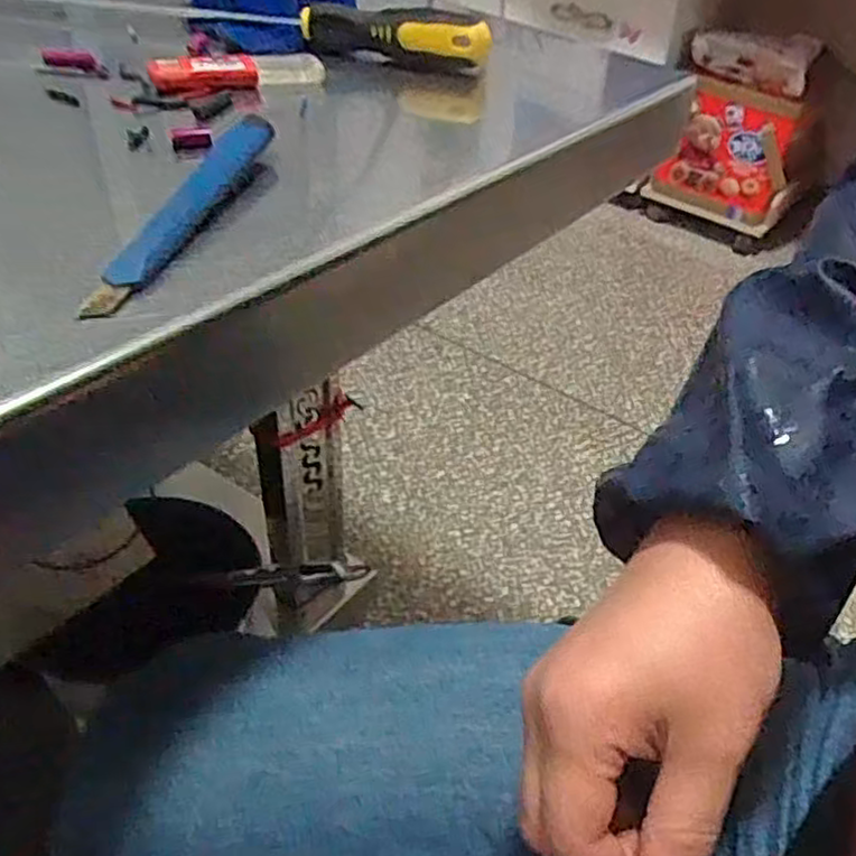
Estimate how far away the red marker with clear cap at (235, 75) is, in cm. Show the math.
Edges: (146, 77), (325, 72)
Physical size across the view ≈ 9.0 cm
Size in pixels = √((325 - 146)² + (77 - 72)²) = 179 px
Focal length ≈ 780 px
Depth = focal length · physical size / size in pixels = 780 · 9.0 / 179 = 39.2 cm
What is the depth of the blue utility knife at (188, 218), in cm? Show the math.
Edges: (265, 119), (94, 319)
Physical size across the view ≈ 9.7 cm
Size in pixels = √((265 - 94)² + (319 - 119)²) = 263 px
Depth = focal length · physical size / size in pixels = 780 · 9.7 / 263 = 28.8 cm
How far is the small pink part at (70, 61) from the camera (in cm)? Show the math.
Edges: (41, 55), (99, 63)
Physical size across the view ≈ 2.9 cm
Size in pixels = √((99 - 41)² + (63 - 55)²) = 59 px
Depth = focal length · physical size / size in pixels = 780 · 2.9 / 59 = 38.3 cm
